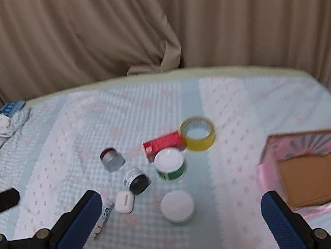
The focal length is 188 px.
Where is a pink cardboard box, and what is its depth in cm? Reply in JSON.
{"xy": [318, 167], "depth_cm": 40.5}
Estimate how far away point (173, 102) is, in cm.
63.9
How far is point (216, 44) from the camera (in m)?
0.793
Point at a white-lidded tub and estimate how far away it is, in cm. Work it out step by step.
Location: (178, 207)
Opposite edges: (159, 207), (195, 207)
Apparent span = 195 - 159 = 36 px
True span ≈ 7.4 cm
Distance = focal length * true span / apparent span = 188 * 7.4 / 36 = 38.6 cm
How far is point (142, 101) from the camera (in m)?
0.661
